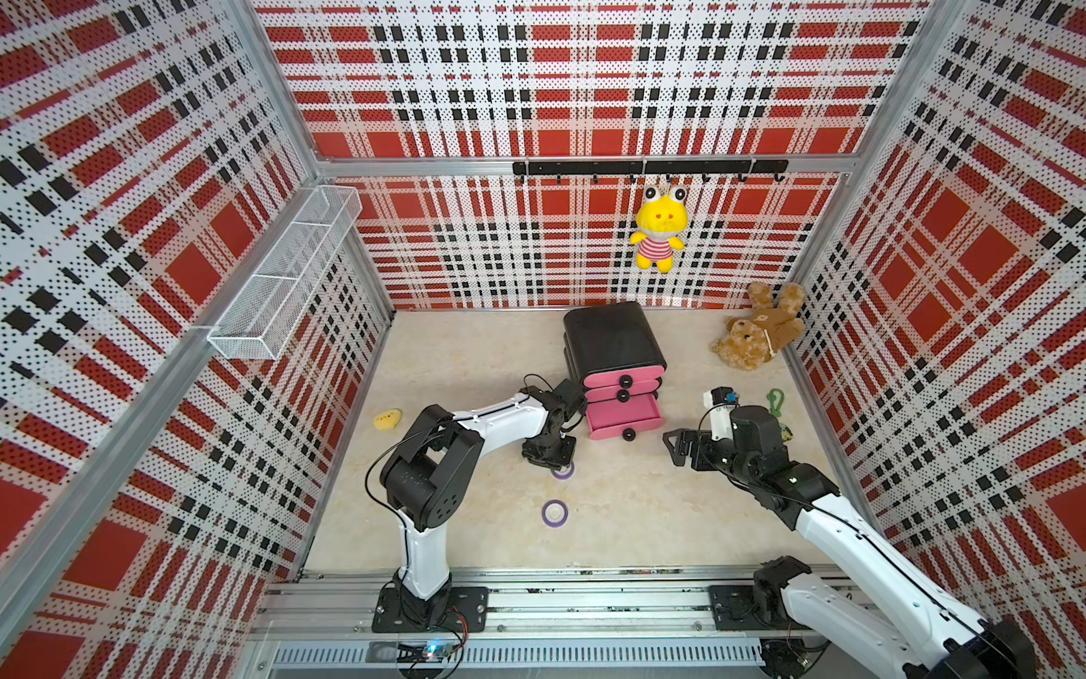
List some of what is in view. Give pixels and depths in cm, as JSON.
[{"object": "black pink drawer cabinet", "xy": [616, 358], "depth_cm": 92.4}, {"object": "purple tape roll", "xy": [555, 512], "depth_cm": 86.6}, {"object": "yellow frog plush toy", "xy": [660, 220], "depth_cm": 93.7}, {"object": "green keychain toy", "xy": [776, 396], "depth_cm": 104.6}, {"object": "brown teddy bear", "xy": [746, 343], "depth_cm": 104.4}]
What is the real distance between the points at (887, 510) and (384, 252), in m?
1.344
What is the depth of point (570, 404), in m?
0.797
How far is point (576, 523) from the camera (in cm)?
85.2
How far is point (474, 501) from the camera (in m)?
0.889
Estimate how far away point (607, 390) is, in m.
0.922
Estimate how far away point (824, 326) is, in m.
1.081
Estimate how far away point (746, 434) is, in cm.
62.0
